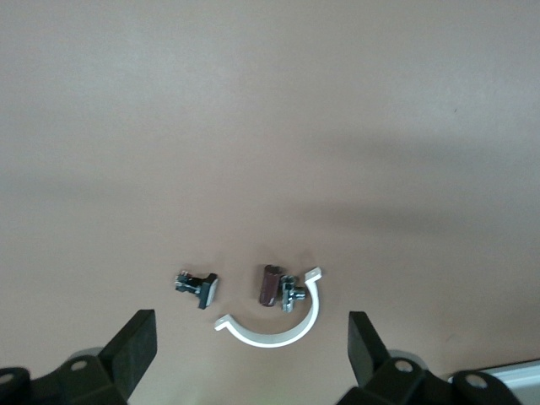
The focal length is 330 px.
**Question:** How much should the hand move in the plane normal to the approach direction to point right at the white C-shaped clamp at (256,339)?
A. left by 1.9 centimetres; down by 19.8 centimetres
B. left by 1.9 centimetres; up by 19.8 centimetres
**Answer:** A

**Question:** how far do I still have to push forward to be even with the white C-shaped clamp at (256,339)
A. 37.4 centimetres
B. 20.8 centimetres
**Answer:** A

